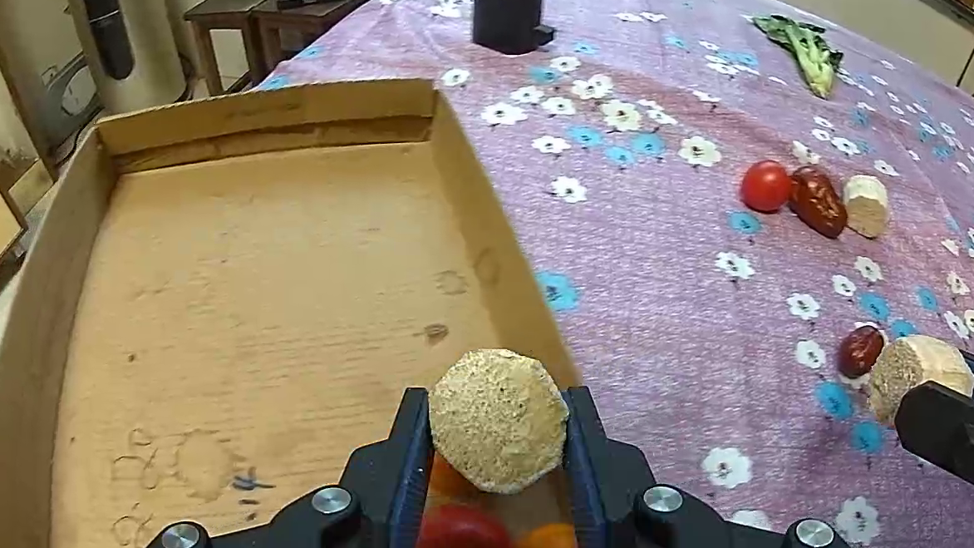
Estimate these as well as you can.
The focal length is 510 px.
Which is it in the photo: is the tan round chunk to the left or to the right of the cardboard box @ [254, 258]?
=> right
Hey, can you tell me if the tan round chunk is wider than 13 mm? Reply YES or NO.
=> YES
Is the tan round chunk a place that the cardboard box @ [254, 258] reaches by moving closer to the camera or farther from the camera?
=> closer
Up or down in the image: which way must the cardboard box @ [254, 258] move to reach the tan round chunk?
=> down
